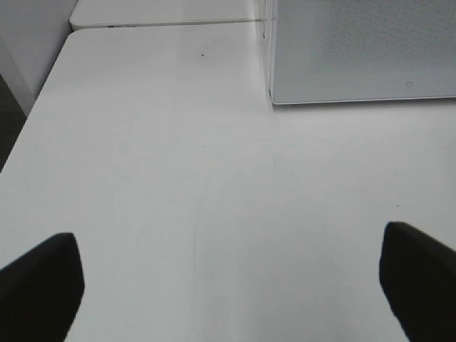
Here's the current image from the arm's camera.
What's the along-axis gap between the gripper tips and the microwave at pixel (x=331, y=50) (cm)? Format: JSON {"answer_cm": 38.7}
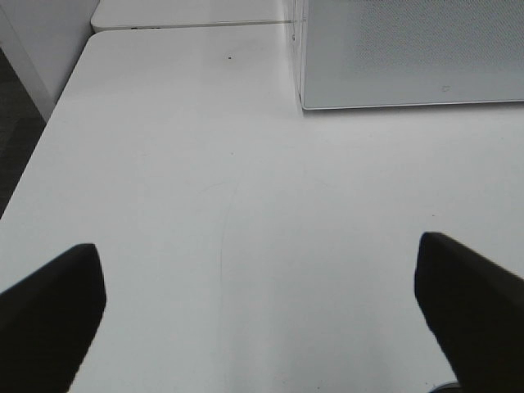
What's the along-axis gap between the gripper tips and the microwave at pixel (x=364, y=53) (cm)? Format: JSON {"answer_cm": 38.8}
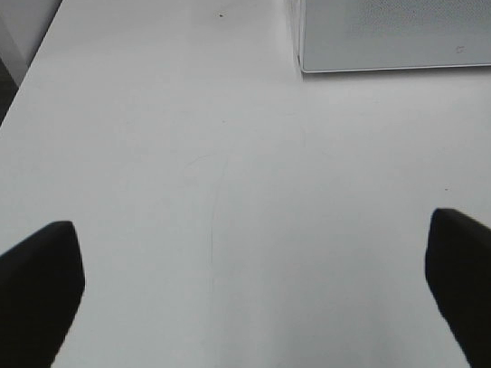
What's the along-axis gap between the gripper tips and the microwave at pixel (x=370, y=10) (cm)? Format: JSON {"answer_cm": 38.7}
